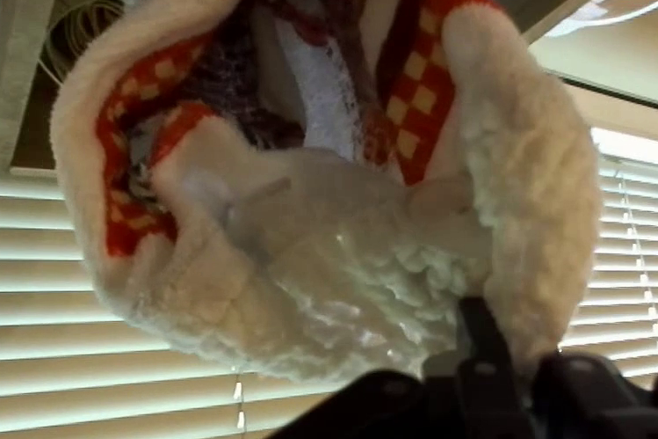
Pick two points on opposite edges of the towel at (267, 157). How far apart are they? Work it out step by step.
Physical size ≈ 12.4 cm
Opposite edges: (55, 157), (596, 157)
Size in the image = 596 - 55 = 541 px
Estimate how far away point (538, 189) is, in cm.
14.1
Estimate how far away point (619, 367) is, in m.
0.686
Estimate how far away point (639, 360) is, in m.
0.708
